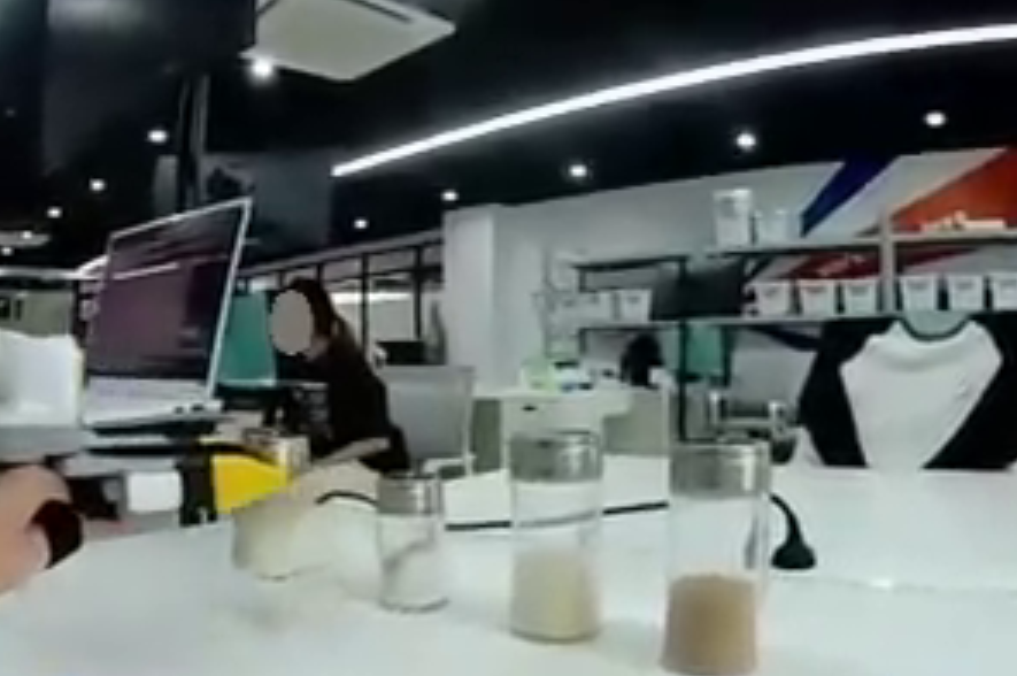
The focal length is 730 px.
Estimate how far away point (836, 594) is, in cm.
47.0
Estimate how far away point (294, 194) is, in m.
2.09
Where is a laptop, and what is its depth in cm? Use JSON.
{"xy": [170, 270], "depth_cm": 84.6}
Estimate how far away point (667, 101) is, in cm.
507.1
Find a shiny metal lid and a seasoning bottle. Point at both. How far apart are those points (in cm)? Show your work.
Shiny metal lid: at (546, 460), depth ≈ 40.8 cm
Seasoning bottle: at (722, 481), depth ≈ 34.7 cm
Offset across the image ≈ 8.5 cm
Depth offset = 40.8 − 34.7 = 6.1 cm
Straight-line distance = √(offset across the image² + depth offset²) = √(8.5² + 6.1²) = 10.5 cm
